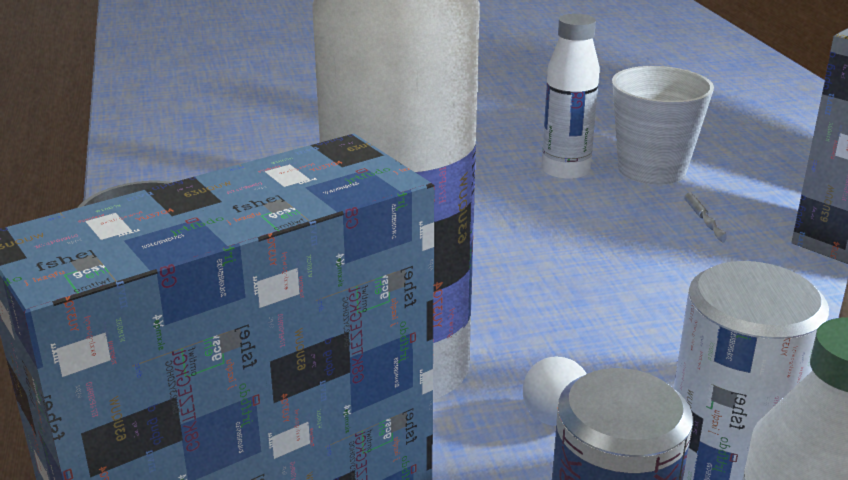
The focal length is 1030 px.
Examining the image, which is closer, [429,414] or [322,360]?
[322,360]

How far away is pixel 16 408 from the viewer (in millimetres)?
1752

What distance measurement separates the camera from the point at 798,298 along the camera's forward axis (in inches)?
19.52

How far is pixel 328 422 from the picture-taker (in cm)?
43.2

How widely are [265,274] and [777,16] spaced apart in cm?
361.1

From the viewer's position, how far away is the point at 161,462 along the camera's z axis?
389mm

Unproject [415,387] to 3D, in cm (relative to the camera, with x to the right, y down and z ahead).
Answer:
(-0.4, 6.5, 45.5)

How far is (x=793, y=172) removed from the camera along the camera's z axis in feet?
2.933

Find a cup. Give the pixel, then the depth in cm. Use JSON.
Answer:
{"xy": [658, 124], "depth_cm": 83.7}

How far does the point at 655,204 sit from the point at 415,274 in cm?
46.1

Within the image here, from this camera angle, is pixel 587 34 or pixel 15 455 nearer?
pixel 587 34

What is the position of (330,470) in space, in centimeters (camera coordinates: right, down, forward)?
(-4.1, 10.0, 44.5)

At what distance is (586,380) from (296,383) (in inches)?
4.65

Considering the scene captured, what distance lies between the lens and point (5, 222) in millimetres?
2324

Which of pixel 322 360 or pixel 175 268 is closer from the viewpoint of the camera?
pixel 175 268

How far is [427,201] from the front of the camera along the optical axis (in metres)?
0.413

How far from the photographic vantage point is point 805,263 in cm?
76.1

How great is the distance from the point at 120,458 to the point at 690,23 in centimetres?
103.8
